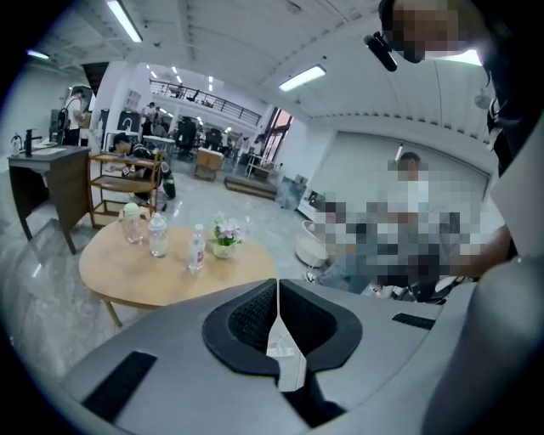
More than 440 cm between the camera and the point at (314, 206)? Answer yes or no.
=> No.
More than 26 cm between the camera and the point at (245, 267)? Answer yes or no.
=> Yes.
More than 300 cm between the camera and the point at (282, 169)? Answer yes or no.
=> Yes.
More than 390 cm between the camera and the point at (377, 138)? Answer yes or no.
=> No.
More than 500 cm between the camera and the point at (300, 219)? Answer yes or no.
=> No.
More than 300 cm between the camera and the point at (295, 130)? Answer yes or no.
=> Yes.
